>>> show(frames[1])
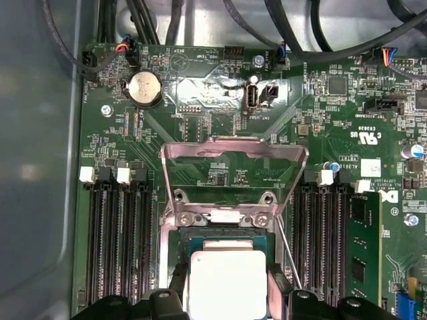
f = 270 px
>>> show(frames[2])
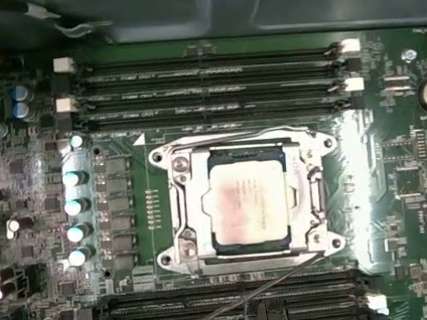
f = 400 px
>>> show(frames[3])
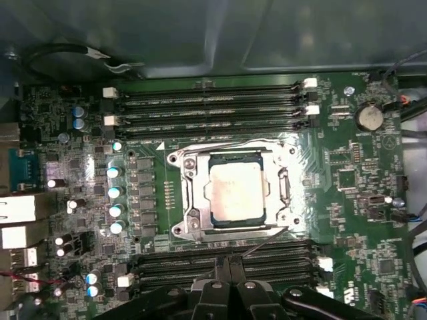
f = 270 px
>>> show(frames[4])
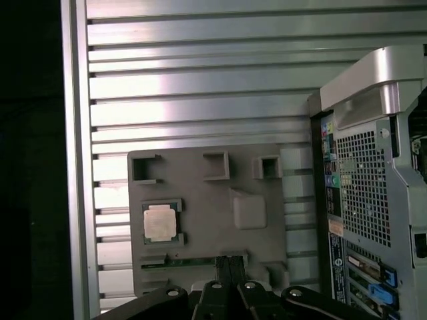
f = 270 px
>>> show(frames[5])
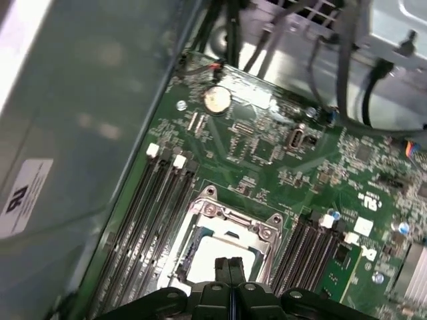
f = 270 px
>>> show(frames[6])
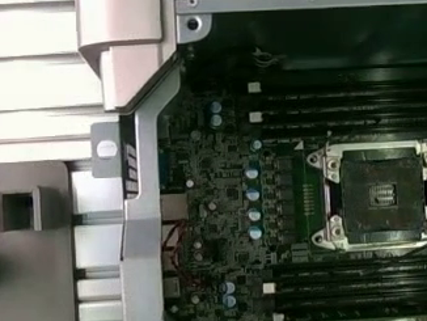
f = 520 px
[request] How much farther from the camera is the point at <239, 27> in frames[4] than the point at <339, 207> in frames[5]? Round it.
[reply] 18 cm
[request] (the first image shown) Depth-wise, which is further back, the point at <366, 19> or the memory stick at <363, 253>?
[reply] The point at <366, 19>
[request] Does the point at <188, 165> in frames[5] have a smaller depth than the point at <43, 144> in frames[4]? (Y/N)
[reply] Y
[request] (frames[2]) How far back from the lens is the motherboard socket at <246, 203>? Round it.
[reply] Approx. 21 cm
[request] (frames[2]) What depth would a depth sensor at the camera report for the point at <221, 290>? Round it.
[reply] Approx. 22 cm
